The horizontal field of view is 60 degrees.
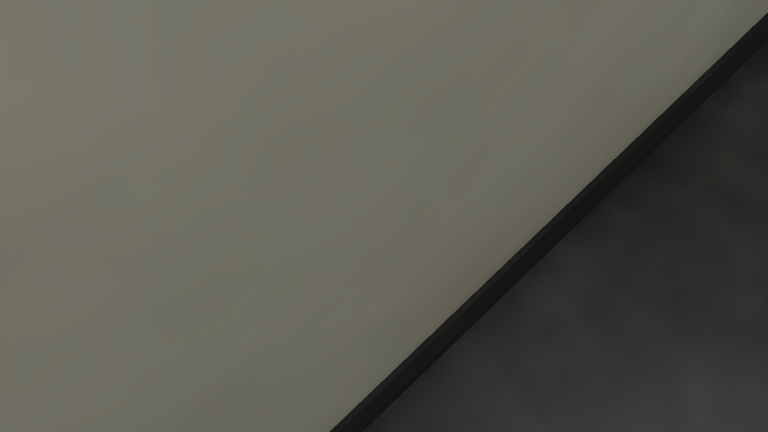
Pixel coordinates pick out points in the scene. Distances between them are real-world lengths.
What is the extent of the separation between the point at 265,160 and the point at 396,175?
0.099 metres

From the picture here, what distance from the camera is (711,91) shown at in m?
0.769

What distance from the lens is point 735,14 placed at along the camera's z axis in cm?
59.7

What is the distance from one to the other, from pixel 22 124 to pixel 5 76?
0.014m

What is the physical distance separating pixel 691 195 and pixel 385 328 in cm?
44.1

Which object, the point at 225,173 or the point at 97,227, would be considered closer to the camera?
the point at 97,227

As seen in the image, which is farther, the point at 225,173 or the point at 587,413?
the point at 587,413

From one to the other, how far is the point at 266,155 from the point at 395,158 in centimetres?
8.7

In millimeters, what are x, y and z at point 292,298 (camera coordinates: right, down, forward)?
(-46, 41, 329)

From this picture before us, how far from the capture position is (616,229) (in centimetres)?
74.7

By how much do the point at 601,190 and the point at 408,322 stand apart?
0.979ft

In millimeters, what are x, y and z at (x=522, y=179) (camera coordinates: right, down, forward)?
(100, -26, 477)

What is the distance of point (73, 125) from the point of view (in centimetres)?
15.8

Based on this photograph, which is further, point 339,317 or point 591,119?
point 591,119

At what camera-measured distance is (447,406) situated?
2.320ft

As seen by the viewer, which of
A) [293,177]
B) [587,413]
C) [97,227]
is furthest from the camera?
[587,413]

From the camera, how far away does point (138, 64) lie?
159mm

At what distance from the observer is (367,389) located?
1.990 ft

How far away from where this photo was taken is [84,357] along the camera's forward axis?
23.2cm

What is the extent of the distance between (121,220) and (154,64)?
0.055 m

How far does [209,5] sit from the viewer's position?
0.529 ft

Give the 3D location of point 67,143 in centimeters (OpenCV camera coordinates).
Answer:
(-7.7, -1.8, 16.0)

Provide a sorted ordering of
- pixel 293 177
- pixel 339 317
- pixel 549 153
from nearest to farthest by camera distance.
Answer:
pixel 293 177, pixel 339 317, pixel 549 153
